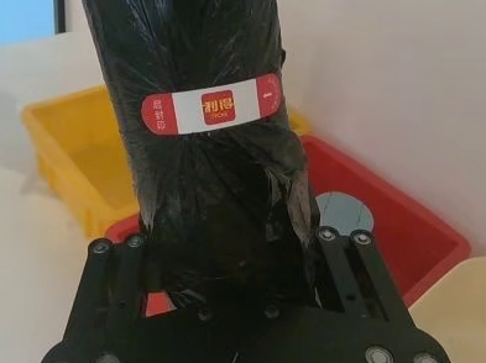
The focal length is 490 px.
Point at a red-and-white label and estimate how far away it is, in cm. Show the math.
Location: (191, 111)
Endpoints: (144, 119), (280, 95)
Size in the image = sqrt((280 - 144)**2 + (119 - 95)**2) = 138 px
Real size ~ 3.5 cm
Depth = focal length * real size / size in the image = 490 * 3.5 / 138 = 12.4 cm
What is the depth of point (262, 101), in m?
0.120
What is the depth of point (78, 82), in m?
0.642
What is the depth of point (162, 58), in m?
0.114
